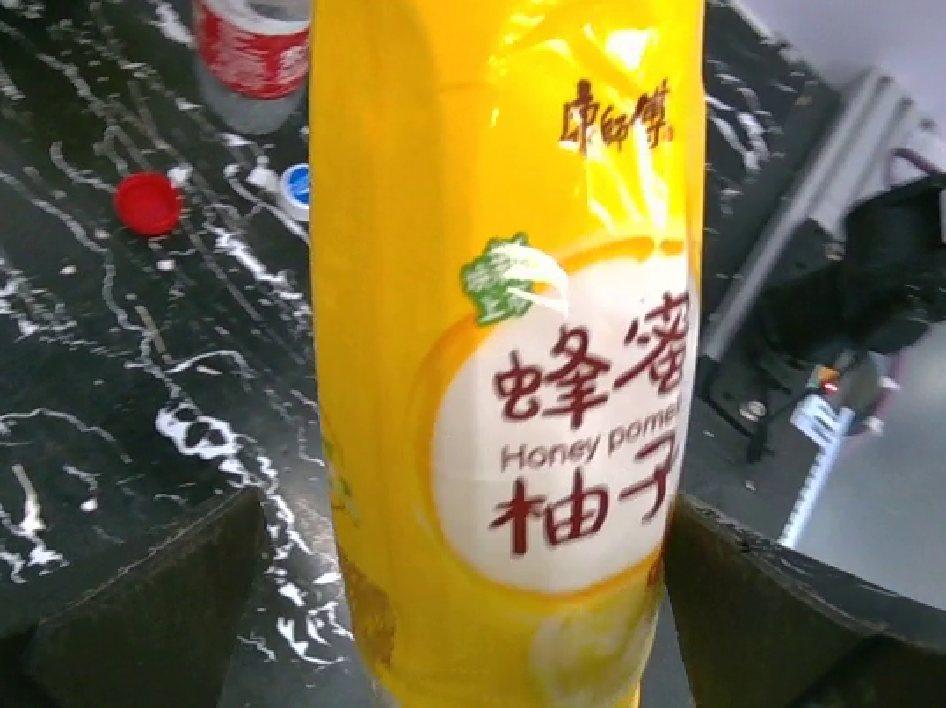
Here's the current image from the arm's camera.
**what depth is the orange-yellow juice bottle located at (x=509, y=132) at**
~78mm.

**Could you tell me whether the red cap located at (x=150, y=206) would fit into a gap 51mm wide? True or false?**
True.

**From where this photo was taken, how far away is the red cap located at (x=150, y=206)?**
~379mm.

